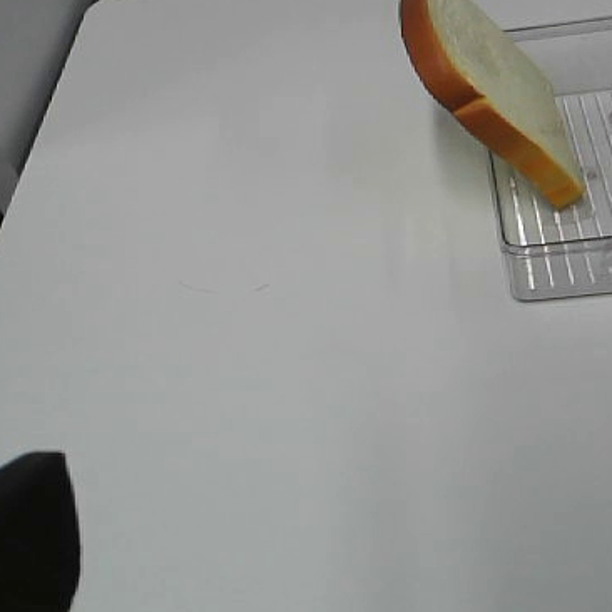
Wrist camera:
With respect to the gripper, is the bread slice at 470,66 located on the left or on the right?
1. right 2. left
1
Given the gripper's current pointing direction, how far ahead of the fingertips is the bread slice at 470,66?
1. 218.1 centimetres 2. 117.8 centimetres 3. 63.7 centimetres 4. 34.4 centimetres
4
